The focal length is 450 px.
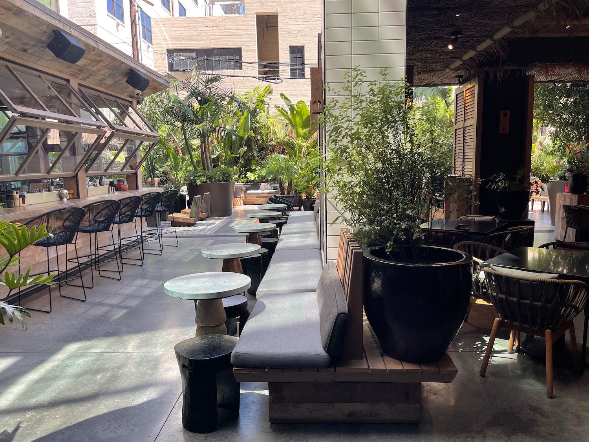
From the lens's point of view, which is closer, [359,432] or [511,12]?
[359,432]

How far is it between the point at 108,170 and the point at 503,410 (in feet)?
26.8

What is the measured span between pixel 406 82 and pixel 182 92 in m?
22.3

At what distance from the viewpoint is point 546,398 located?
278 cm

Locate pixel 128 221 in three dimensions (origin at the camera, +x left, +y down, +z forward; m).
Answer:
(2.51, 0.00, 6.86)

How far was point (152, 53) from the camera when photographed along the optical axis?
73.9ft

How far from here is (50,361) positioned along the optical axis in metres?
3.50

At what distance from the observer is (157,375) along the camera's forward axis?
3.25 metres

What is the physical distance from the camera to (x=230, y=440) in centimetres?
244

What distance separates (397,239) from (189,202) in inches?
412

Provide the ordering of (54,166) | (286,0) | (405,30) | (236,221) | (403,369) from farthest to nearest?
1. (286,0)
2. (236,221)
3. (54,166)
4. (405,30)
5. (403,369)

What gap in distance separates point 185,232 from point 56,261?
12.8 feet

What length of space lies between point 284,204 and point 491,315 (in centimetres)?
471

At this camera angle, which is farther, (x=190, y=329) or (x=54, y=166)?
(x=54, y=166)

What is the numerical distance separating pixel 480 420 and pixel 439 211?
5.73 metres

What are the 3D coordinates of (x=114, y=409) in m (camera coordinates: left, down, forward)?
(1.11, 1.15, 2.79)

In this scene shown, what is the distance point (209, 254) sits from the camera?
4.18 meters

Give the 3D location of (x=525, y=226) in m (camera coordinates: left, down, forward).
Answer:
(-2.47, 0.05, 4.84)

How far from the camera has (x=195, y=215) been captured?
910 centimetres

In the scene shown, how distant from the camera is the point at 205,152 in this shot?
1301cm

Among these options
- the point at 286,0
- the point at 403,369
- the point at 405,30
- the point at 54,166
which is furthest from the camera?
the point at 286,0

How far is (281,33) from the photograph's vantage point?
21.9m

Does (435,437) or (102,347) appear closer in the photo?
(435,437)
